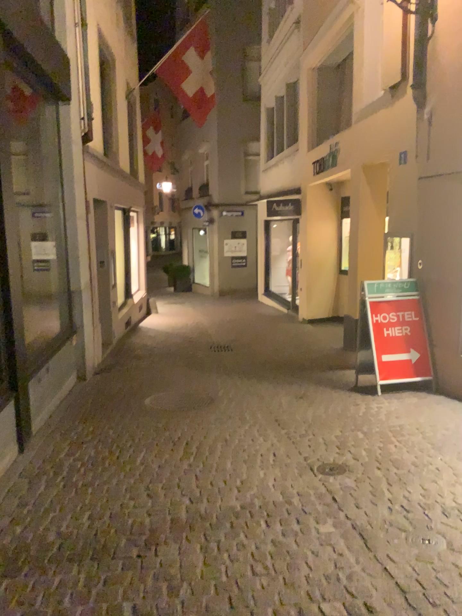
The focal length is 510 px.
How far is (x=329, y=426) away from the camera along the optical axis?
4.43m

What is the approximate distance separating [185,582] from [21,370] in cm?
209

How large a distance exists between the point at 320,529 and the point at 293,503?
33 cm

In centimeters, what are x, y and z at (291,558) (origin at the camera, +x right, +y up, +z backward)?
(30, -127, -254)

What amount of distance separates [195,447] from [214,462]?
0.32m

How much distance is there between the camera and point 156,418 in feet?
15.4

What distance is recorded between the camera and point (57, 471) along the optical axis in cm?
355

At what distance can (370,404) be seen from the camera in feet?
16.3

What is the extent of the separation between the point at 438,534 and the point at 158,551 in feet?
4.81

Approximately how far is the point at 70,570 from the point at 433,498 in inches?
82.0

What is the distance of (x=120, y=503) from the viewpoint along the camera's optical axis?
309cm

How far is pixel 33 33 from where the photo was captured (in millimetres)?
4230

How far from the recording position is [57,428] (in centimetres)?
435

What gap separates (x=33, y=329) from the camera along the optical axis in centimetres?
467

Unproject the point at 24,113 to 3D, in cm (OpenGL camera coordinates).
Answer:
(-160, 146, -399)

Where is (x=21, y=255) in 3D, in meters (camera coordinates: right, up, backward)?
(-1.58, 0.35, -3.89)

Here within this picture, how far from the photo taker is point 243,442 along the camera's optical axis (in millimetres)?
4105
